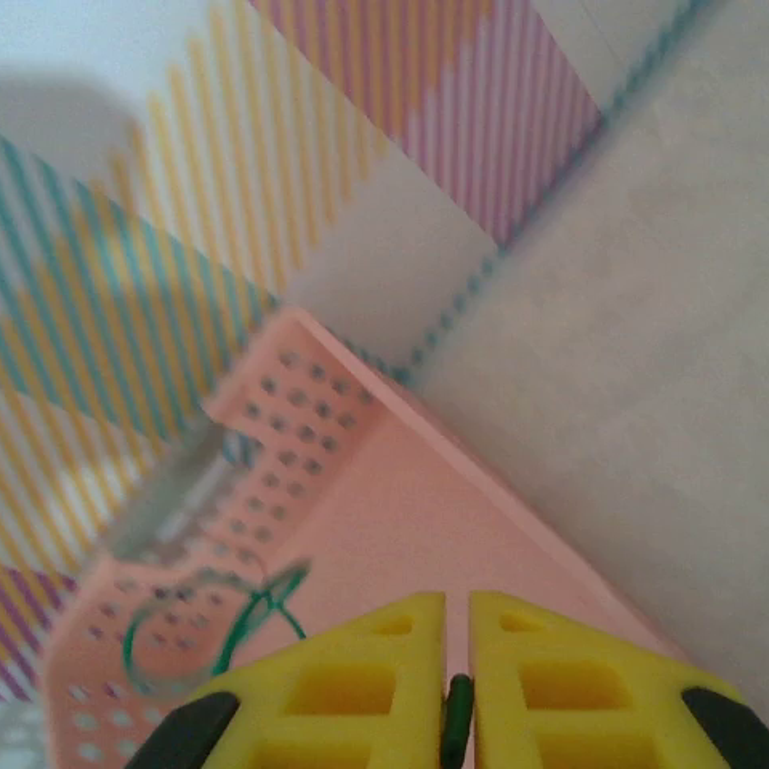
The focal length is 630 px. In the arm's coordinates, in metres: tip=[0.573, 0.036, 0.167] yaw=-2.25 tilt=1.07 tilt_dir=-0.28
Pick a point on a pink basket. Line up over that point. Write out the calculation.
Pink basket: pixel (359, 492)
Where the gripper would land: (725, 669)
Error right in the image ≈ -0.156 m
Error up in the image ≈ 0.087 m
Image right, in the arm's axes = (cos(yaw), sin(yaw)) = (cos(-2.25), sin(-2.25)) = (-0.628, -0.778)
Image up, in the arm's axes = (-sin(yaw), cos(yaw)) = (0.778, -0.628)
Move = error right × image right + error up × image up = -0.156 × (-0.628, -0.778) + 0.087 × (0.778, -0.628) = (0.166, 0.067) m
Target = tip + move = (0.573, 0.036) + (0.166, 0.067) = (0.739, 0.103) m
Length of the move = √(0.166² + 0.067²) = 0.179 m
Lined up to begin with (within 0.02 m)? 0.179 ≥ 0.02, so no
